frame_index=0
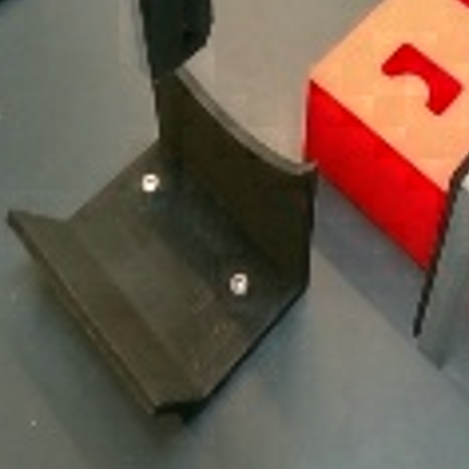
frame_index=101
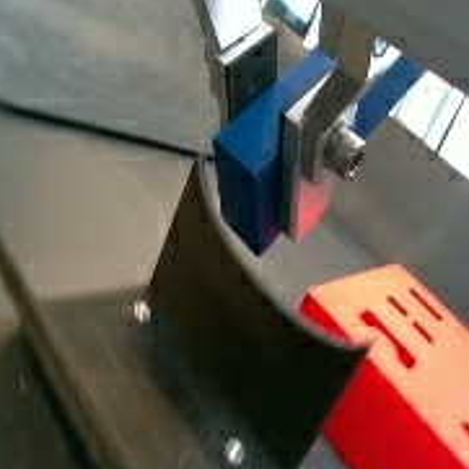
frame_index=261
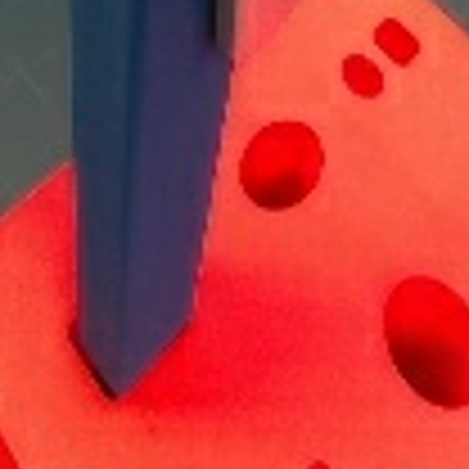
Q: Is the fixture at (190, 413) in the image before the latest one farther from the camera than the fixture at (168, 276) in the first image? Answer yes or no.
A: no
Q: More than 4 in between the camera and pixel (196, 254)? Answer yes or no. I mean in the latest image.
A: yes
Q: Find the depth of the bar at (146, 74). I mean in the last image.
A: 5.2 in
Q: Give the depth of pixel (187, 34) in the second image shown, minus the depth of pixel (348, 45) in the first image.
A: 5.6 in
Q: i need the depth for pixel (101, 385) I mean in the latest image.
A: 8.5 in
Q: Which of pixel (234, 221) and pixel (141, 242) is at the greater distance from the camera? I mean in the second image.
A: pixel (141, 242)
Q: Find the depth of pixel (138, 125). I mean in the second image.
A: 16.4 in
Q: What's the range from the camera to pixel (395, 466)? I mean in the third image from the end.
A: 11.5 in
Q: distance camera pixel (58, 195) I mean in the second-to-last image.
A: 11.0 in
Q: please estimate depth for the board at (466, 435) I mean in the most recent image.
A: 9.2 in
